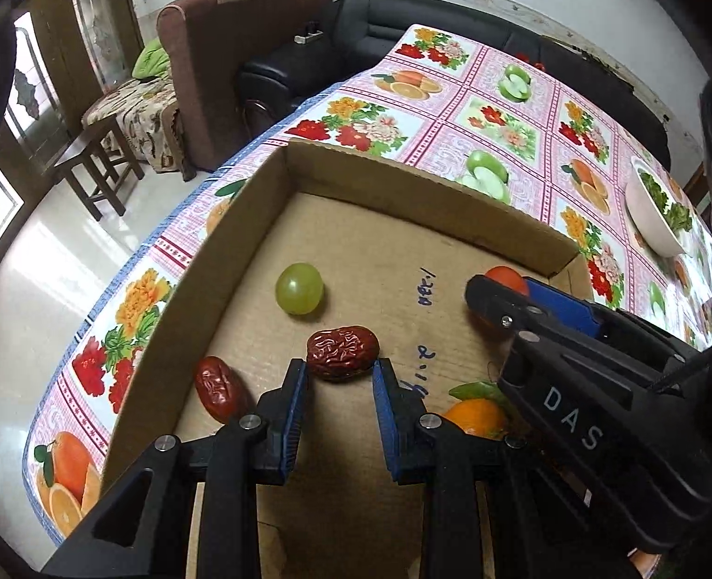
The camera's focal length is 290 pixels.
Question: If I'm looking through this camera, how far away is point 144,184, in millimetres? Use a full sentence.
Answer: In camera coordinates, point 144,184 has a depth of 1240 millimetres.

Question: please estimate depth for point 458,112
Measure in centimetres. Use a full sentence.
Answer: In camera coordinates, point 458,112 has a depth of 25.7 centimetres.

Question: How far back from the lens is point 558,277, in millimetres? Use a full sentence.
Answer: Point 558,277 lies at roughly 163 millimetres from the camera.

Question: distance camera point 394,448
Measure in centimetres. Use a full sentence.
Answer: Point 394,448 is at a depth of 7.1 centimetres.

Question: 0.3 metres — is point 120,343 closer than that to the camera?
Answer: yes

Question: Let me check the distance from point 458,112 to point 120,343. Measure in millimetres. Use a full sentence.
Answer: Measured point to point, point 458,112 and point 120,343 are 361 millimetres apart.

